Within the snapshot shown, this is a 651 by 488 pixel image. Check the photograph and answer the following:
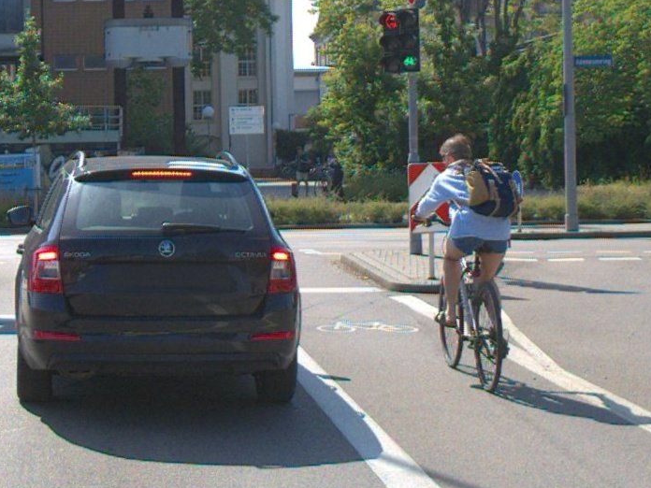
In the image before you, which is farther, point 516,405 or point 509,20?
point 509,20

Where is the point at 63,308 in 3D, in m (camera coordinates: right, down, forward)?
(-1.46, 0.35, 8.38)

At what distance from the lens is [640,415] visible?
927 cm

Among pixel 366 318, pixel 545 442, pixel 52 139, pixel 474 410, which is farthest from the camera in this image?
pixel 52 139

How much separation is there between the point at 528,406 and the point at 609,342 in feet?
11.3

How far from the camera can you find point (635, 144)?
59877 mm

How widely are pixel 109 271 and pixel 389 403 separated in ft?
6.84

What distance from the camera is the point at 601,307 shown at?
15.3m

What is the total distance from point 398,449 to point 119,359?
5.19 ft

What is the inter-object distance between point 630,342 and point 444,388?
119 inches

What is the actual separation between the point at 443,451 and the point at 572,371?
3.22 m

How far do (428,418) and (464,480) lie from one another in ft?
5.86

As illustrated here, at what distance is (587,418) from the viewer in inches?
360

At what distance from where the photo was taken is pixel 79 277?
27.9 feet

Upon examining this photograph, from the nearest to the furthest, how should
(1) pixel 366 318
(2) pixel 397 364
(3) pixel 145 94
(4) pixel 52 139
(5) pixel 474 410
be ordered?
(5) pixel 474 410
(2) pixel 397 364
(1) pixel 366 318
(4) pixel 52 139
(3) pixel 145 94

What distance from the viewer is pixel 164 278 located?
28.0 feet

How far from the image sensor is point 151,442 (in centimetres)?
814

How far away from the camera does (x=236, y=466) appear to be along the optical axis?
7.58m

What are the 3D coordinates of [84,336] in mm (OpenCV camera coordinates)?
(-1336, 491, 8365)

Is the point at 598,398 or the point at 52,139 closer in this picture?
the point at 598,398

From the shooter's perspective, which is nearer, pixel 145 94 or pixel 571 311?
pixel 571 311

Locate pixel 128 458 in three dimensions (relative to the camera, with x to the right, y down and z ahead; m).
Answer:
(-1.01, 1.06, 7.79)

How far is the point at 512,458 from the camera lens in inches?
311
